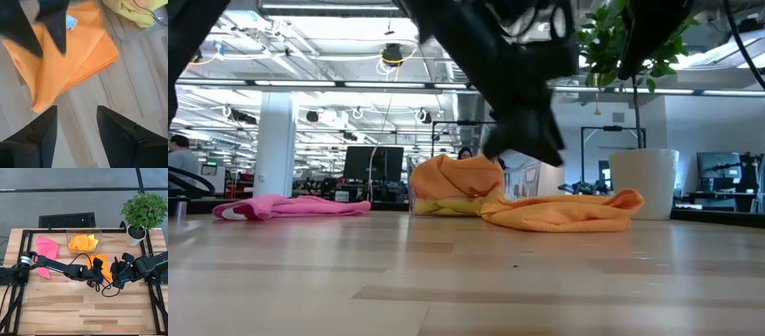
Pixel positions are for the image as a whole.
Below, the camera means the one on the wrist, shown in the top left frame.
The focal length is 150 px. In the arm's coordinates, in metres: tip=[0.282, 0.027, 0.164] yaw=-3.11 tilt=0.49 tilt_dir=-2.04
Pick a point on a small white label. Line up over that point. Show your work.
Small white label: at (71, 22)
Spot straight below the gripper: (46, 101)
Gap right in the picture ≈ 0.042 m
Gap up in the picture ≈ 0.143 m
Picture right, in the arm's axes = (cos(yaw), sin(yaw)) = (cos(-3.11), sin(-3.11)) = (-1.000, -0.032)
Picture up, in the arm's axes = (-sin(yaw), cos(yaw)) = (0.032, -1.000)
Move = gap right × picture right + gap up × picture up = 0.042 × (-1.000, -0.032) + 0.143 × (0.032, -1.000) = (-0.037, -0.144) m
New position = tip + move = (0.282, 0.027) + (-0.037, -0.144) = (0.245, -0.117) m
Distance to move = √((-0.037)² + (-0.144)²) = 0.149 m
Lined up to begin with (within 0.02 m)? 0.149 ≥ 0.02, so no
